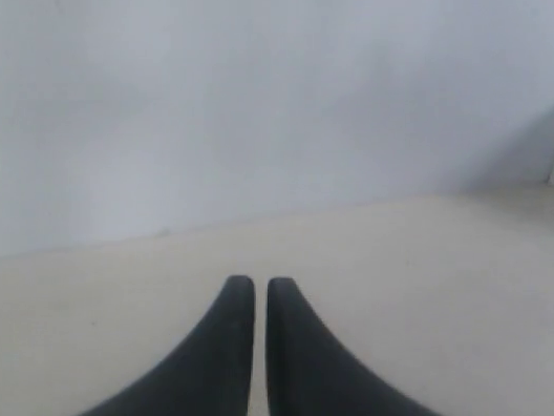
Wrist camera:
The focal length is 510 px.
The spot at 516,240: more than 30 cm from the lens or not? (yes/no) yes
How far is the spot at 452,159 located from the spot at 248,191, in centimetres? 40.4 cm
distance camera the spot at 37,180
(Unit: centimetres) 54.2 cm
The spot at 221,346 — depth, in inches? 3.3 in
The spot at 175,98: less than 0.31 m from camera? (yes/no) no
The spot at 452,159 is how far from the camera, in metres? 0.907 m
